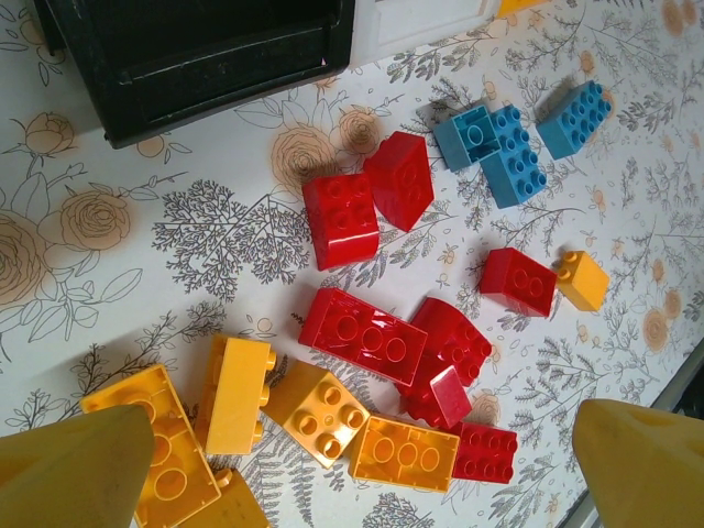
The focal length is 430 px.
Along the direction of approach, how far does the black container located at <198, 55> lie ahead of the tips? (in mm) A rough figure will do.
About 119 mm along the axis.
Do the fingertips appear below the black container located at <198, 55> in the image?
Yes.
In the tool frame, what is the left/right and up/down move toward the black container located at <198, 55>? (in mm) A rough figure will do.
Move the gripper 65 mm to the left and 73 mm up.
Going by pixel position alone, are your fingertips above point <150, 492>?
Yes.
